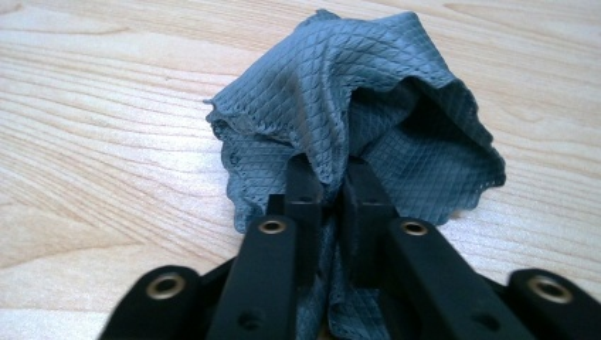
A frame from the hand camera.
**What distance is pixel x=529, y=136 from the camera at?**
12.5 cm or so.

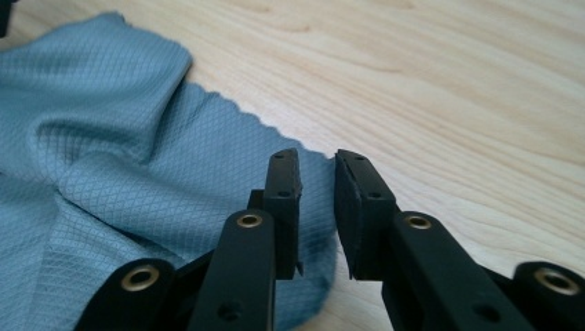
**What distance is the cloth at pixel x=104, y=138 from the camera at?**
13.1 cm or so.

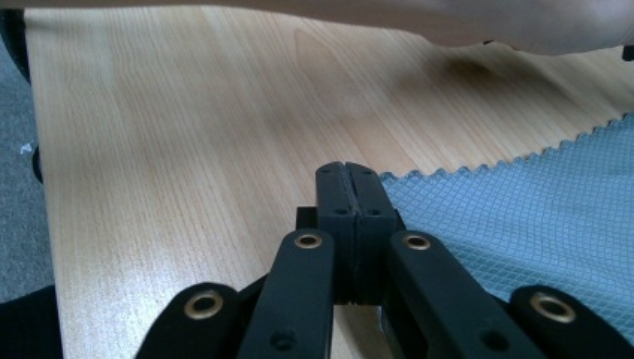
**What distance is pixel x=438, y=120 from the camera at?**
17.1 cm or so.

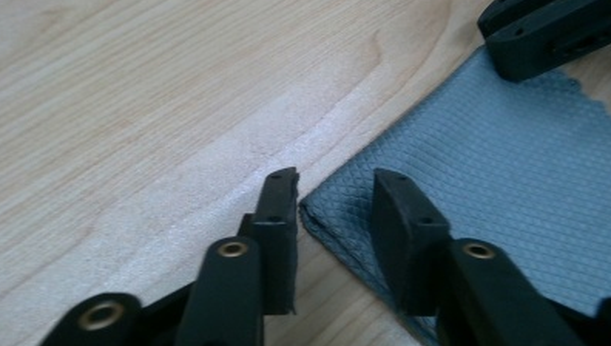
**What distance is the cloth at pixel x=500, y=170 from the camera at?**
11.0 cm or so.

